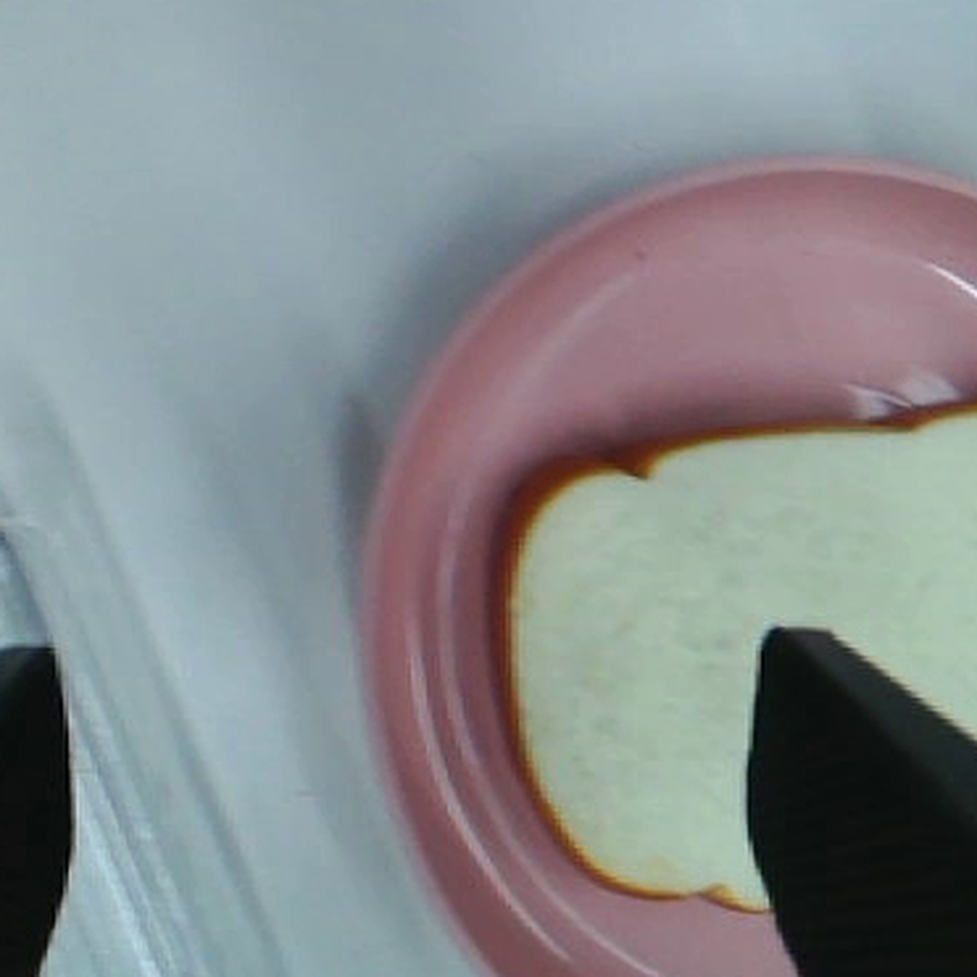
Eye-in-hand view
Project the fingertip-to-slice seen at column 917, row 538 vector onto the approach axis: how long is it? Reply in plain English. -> Ignoring sideways offset, the slice seen at column 917, row 538 is ahead of the fingertips along the gripper's pointing direction by 15.1 centimetres.
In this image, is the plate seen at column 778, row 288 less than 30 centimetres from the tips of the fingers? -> Yes.
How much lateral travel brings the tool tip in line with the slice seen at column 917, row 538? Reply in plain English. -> The left-right offset of the slice seen at column 917, row 538 with respect to the end effector is 11.4 centimetres to the right.
